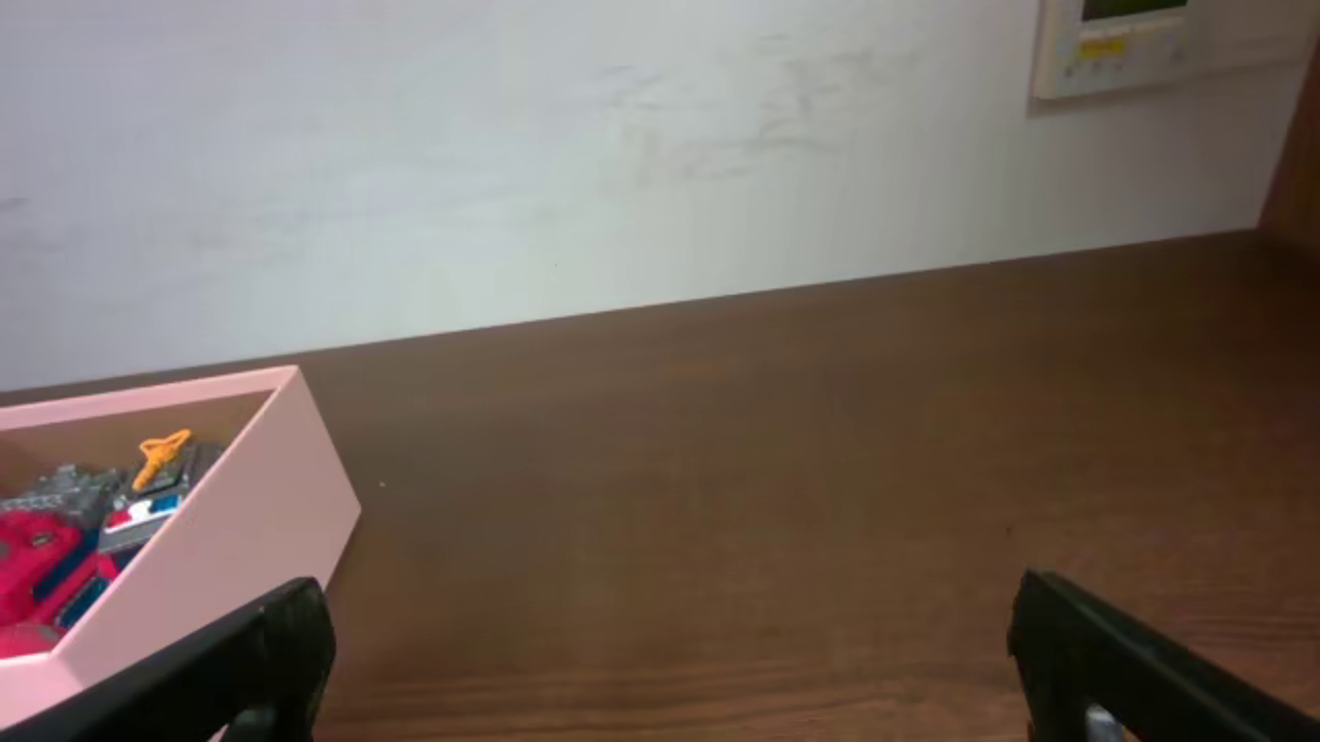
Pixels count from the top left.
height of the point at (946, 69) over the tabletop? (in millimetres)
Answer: Measured up from the tabletop, the point at (946, 69) is at 172 mm.
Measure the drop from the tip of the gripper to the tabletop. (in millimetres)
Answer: To bring its tips level with the tabletop, the hand must descend 178 mm.
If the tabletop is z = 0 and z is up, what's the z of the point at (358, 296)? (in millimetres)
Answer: Measured up from the tabletop, the point at (358, 296) is at 46 mm.
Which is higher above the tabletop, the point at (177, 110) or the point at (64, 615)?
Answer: Of the point at (177, 110) and the point at (64, 615), the point at (177, 110) is higher.
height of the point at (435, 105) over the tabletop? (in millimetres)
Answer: Measured up from the tabletop, the point at (435, 105) is at 198 mm.
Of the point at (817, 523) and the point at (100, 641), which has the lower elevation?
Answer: Of the point at (817, 523) and the point at (100, 641), the point at (817, 523) is lower.
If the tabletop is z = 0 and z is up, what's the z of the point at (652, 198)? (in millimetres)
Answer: Relative to the tabletop, the height of the point at (652, 198) is 98 mm.
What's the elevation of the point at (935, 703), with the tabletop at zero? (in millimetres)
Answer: Measured up from the tabletop, the point at (935, 703) is at 0 mm.
